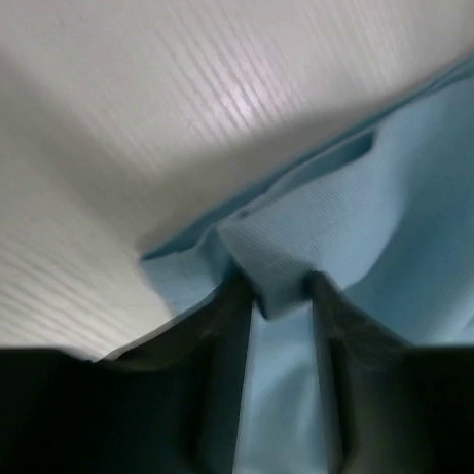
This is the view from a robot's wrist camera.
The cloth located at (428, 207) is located 3.3 inches from the end effector's fingertips.
